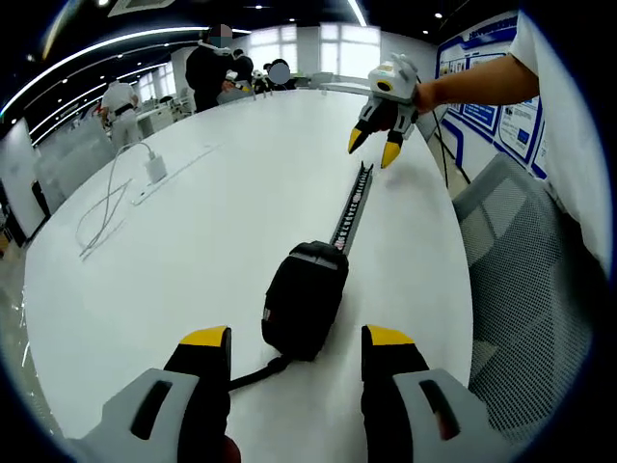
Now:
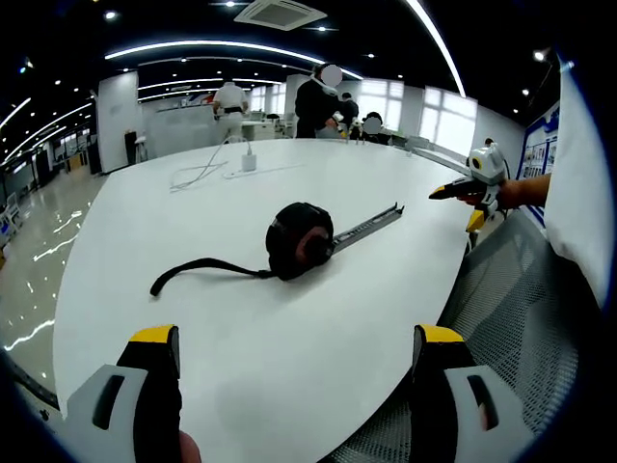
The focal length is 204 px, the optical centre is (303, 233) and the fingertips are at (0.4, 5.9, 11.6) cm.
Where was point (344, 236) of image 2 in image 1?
[339, 242]
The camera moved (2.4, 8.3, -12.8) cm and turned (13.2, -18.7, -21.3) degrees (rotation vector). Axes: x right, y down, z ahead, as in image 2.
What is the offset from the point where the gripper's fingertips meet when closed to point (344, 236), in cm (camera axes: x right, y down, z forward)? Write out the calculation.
Match in image 1: (339, 242)
Lens distortion: small
Without the rotation = (339, 242) rotated by (-13.2, 18.7, 21.3) degrees = (400, 323)
Parallax in y = 323 - 236 = 87 px
Pixels from centre = 323 - 233 = 90 px
Depth = (focal length * move down - pixels from centre * move ahead) / parallax = (204 * 8.3 - 90 * (-12.8)) / 87 = (1693.2 - (-1152)) / 87 = 2845.2 / 87 = 32.7 cm
Right of the camera = (x - centre x) * depth / focal length = (344 - 303) * 32.7 / 204 = 6.6 cm
Down from the camera = (y - centre y) * depth / focal length = (236 - 233) * 32.7 / 204 = 0.5 cm
Offset = (right, down, depth) - fingertips = (6.6, 0.5, 32.7) - (0.4, 5.9, 11.6) = (6.2, -5.4, 21.1) cm
If I closed now, would that point be between the fingertips? no
